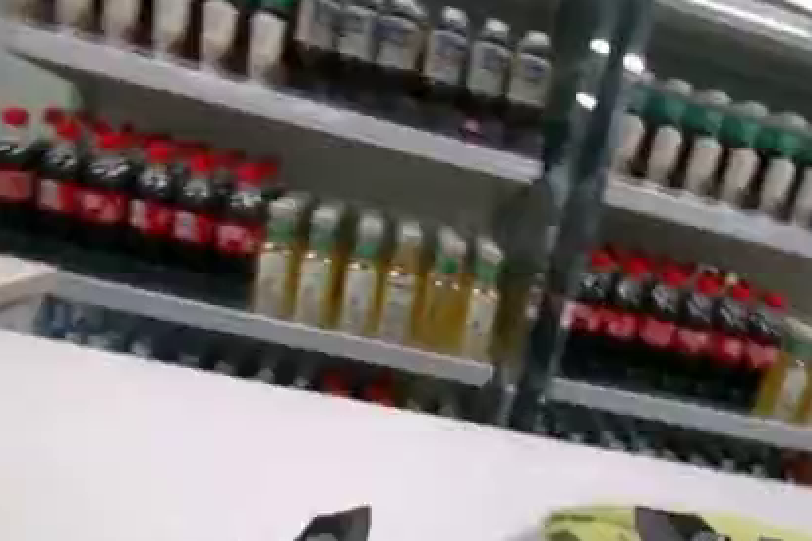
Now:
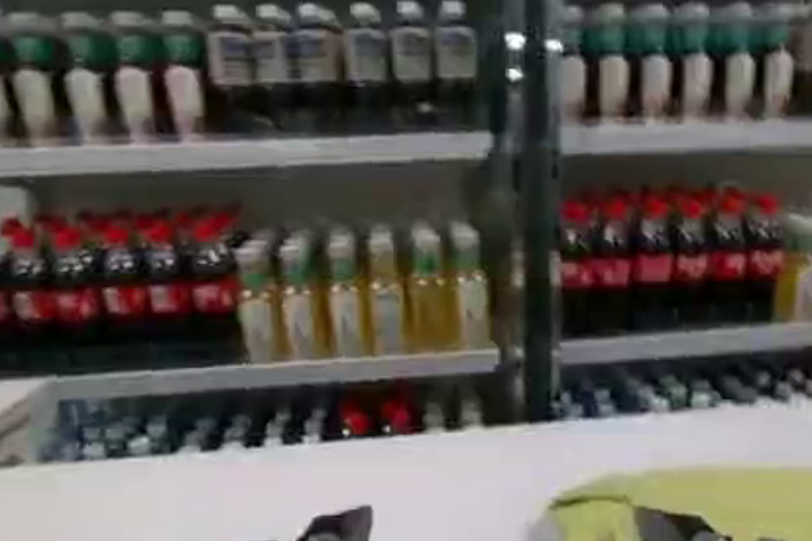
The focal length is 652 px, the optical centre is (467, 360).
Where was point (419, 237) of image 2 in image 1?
[446, 240]
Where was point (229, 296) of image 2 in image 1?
[251, 242]
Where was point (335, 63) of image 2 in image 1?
[415, 56]
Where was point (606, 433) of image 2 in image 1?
[592, 459]
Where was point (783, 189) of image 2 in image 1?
[788, 294]
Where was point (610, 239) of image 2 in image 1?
[623, 293]
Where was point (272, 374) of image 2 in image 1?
[268, 329]
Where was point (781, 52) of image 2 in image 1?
out of view
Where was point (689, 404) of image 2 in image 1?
hidden
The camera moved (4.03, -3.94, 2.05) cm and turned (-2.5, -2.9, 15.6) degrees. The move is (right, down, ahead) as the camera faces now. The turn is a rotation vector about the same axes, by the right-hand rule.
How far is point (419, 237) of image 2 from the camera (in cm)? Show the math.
Same point in image 1: (446, 240)
Lens distortion: small
With the camera's turn undone = (446, 240) rotated by (2.5, 2.9, -15.6) degrees = (443, 217)
Shift in x = 443 − 419 = 24 px
Pixels from centre = 443 − 467 = -24 px
Depth = (focal length × move right − pixels from centre × move ahead) ÷ shift = (652 × 4.03 − (-24) × 2.05) ÷ 24 = (2627.56 − (-49.2)) ÷ 24 = 2676.76 ÷ 24 = 111.5 cm
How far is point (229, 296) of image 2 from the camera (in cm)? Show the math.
Same point in image 1: (251, 242)
Lens distortion: small
With the camera's turn undone = (251, 242) rotated by (2.5, 2.9, -15.6) degrees = (258, 273)
Shift in x = 258 − 229 = 29 px
Pixels from centre = 258 − 467 = -209 px
Depth = (focal length × move right − pixels from centre × move ahead) ÷ shift = (652 × 4.03 − (-209) × 2.05) ÷ 29 = (2627.56 − (-428.45)) ÷ 29 = 3056.01 ÷ 29 = 105.4 cm
